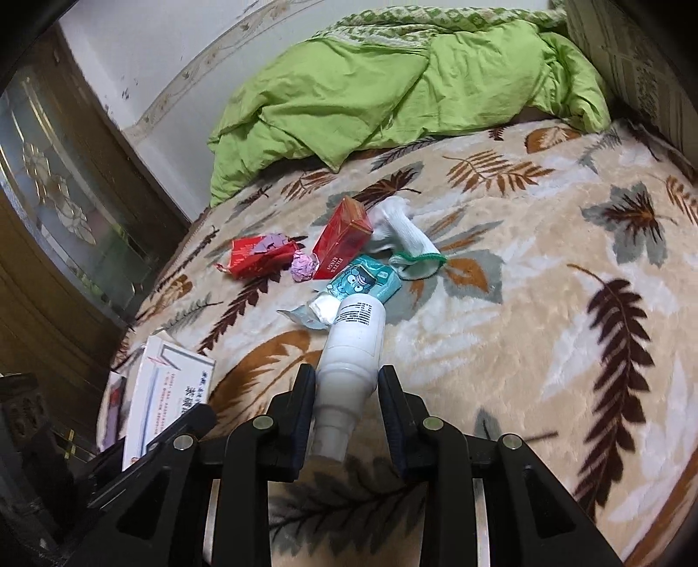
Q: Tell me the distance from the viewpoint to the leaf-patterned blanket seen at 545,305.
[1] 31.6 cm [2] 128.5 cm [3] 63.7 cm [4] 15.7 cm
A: 4
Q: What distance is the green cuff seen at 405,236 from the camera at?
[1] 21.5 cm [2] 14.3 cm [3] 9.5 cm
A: 1
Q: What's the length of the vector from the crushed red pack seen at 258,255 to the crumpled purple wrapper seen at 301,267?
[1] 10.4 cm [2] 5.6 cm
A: 2
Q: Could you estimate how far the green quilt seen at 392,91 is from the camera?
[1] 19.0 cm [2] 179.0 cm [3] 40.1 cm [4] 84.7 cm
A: 3
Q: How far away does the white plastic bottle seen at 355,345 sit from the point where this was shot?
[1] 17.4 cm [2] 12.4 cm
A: 2
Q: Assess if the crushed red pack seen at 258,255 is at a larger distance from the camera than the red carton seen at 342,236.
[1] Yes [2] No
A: 1
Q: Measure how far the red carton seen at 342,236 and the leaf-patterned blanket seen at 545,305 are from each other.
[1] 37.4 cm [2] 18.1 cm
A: 2
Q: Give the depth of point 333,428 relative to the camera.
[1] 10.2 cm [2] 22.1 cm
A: 1
